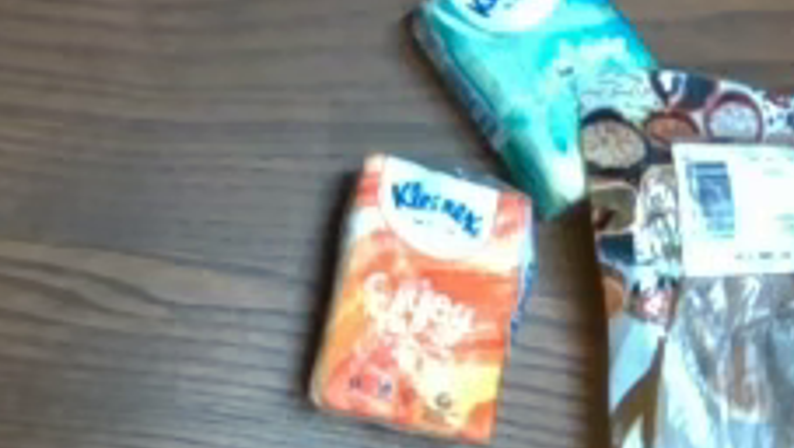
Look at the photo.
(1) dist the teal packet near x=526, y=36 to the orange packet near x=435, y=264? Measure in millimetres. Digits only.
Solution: 76
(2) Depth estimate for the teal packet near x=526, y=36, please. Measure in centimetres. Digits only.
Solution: 34
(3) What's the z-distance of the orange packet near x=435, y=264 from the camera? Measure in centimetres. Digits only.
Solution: 32
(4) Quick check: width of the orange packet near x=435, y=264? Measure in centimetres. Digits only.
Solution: 5
